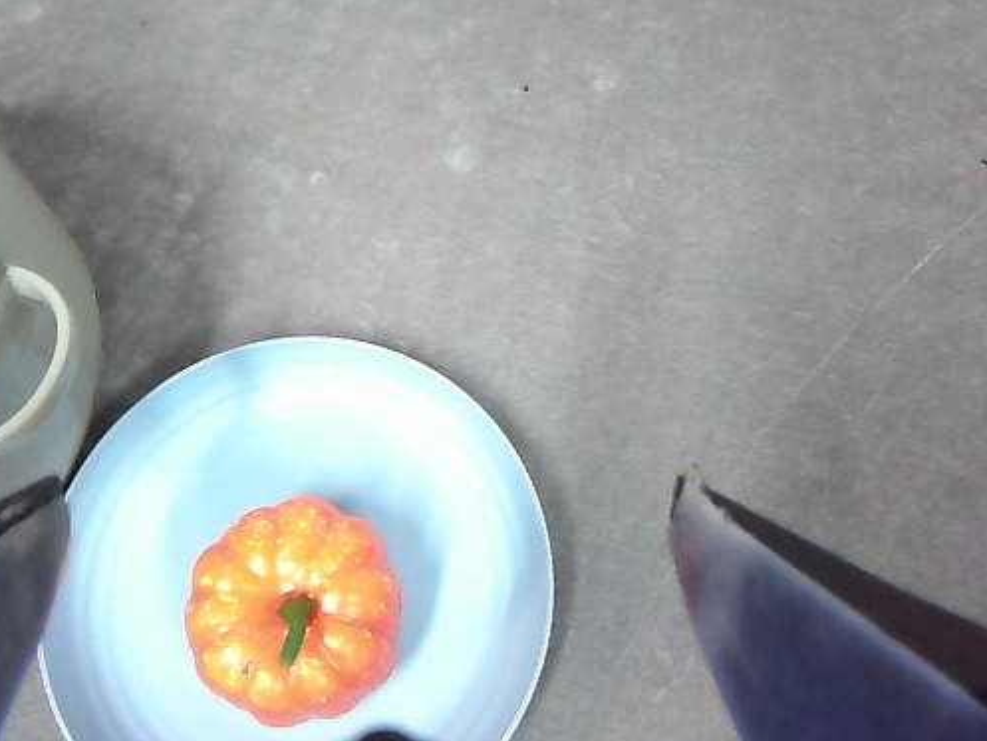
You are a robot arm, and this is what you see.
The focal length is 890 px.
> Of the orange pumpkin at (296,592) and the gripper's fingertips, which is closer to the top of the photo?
The gripper's fingertips are closer to the top edge than the orange pumpkin at (296,592).
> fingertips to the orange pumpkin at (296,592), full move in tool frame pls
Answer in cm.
Go 2.5 centimeters left, 12.5 centimeters down and 14.0 centimeters forward.
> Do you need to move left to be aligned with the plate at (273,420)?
yes
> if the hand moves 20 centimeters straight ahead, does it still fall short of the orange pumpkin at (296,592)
no
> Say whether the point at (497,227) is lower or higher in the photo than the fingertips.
In the photo, the point at (497,227) appears higher than the fingertips.
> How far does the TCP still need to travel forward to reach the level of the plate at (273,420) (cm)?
About 23.9 centimeters, forward only.
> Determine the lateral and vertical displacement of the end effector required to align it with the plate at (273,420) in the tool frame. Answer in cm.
In the tool frame, pointing the fingers straight at the plate at (273,420) calls for a shift of 4.3 centimeters left and 11.0 centimeters down.
